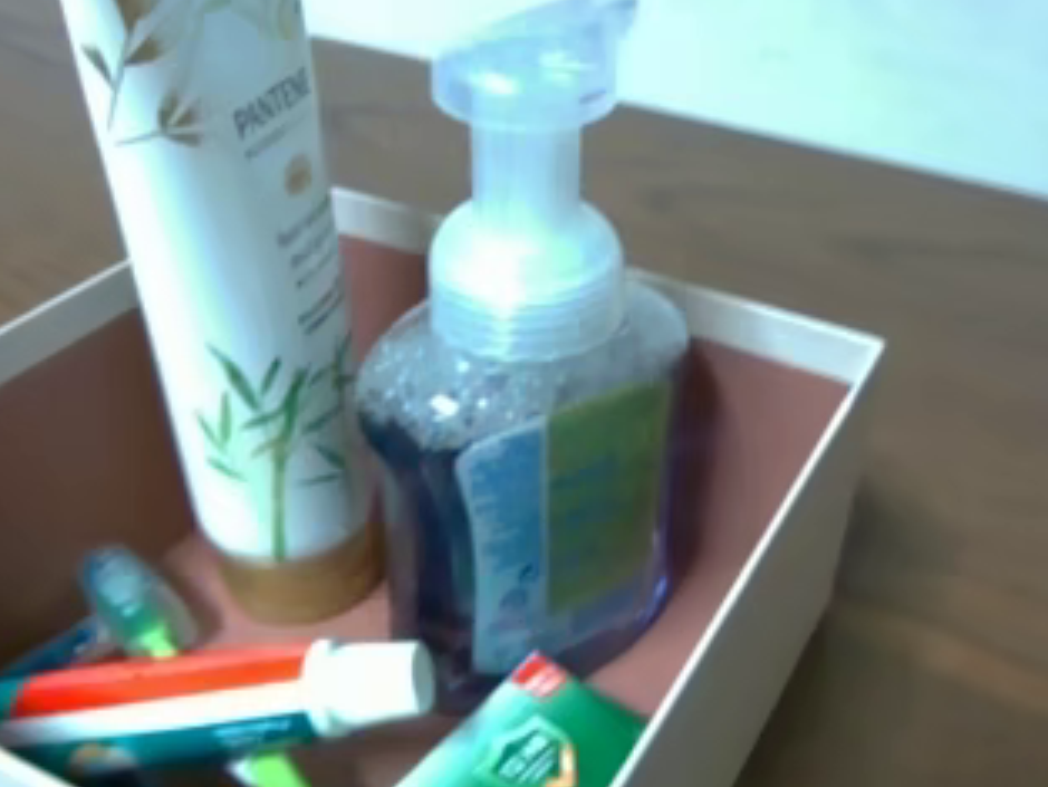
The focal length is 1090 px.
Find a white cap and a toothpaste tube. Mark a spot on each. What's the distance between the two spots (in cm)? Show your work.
White cap: at (369, 681), depth ≈ 23.1 cm
Toothpaste tube: at (219, 704), depth ≈ 23.6 cm
Offset in the image plane ≈ 3.4 cm
Depth offset = 23.6 − 23.1 = 0.5 cm
Straight-line distance = √(offset in the image plane² + depth offset²) = √(3.4² + 0.5²) = 3.4 cm
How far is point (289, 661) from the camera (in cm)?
23.7
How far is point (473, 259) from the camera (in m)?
0.222
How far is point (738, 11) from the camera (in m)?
0.577
